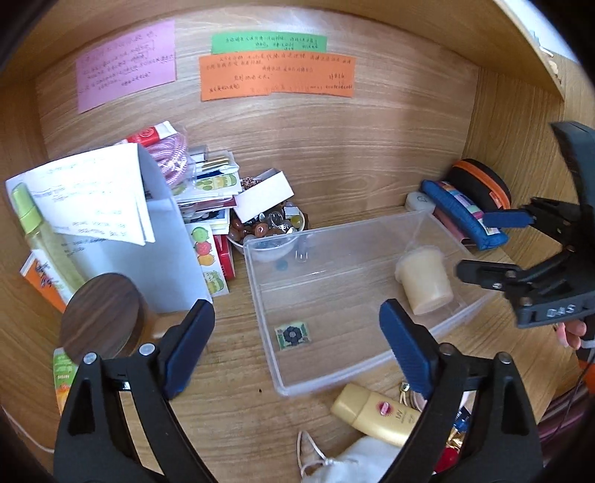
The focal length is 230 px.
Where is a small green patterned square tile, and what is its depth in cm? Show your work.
Pixel: (292, 335)
Edge pixels: (276, 339), (308, 330)
Apparent span = sqrt((308 - 276)^2 + (339 - 330)^2) = 33 px
True span ≈ 3.4 cm
Distance from the camera = focal length * true span / apparent span = 230 * 3.4 / 33 = 23.7 cm
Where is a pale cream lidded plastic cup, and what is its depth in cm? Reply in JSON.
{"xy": [425, 279], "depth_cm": 22.7}
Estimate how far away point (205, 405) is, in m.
0.17
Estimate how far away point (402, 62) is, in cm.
25.1
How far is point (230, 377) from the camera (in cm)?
19.7
